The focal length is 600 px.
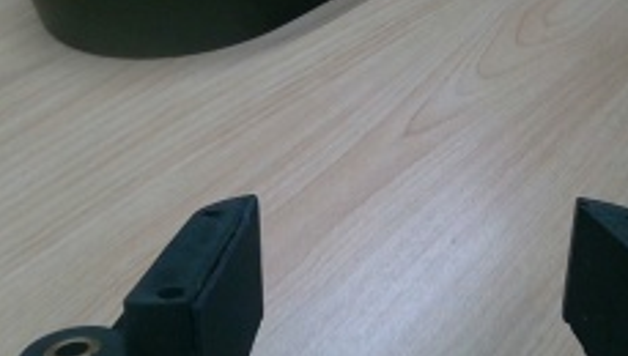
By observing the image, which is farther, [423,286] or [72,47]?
[72,47]

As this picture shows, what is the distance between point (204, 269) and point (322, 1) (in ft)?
0.759

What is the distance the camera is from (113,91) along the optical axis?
25.2cm

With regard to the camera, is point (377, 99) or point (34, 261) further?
point (377, 99)

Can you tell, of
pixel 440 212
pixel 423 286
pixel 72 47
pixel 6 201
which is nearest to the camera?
pixel 423 286

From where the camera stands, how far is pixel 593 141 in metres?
0.201

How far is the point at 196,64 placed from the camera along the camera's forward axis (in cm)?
26.1

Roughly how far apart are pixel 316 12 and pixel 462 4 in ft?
0.224

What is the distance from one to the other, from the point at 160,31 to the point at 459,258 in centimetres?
16.2

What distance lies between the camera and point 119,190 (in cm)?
20.7

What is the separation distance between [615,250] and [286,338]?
0.318ft

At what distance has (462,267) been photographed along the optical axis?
16.8cm

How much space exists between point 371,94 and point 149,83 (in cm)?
9.3

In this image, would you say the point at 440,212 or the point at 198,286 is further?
the point at 440,212

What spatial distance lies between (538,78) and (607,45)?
0.129 feet

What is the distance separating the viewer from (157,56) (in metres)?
0.266

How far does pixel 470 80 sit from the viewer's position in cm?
23.4

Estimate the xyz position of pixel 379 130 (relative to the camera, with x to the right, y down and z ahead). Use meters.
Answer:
(0.024, -0.017, 0.217)

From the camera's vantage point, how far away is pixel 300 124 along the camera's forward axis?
22.4 cm

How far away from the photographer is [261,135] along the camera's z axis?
0.727 ft

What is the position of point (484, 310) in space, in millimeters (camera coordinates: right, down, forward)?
(46, 36, 156)

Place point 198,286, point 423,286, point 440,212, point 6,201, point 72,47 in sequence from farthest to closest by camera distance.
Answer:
point 72,47, point 6,201, point 440,212, point 423,286, point 198,286

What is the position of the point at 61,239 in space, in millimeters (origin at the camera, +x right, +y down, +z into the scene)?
(-79, 20, 193)
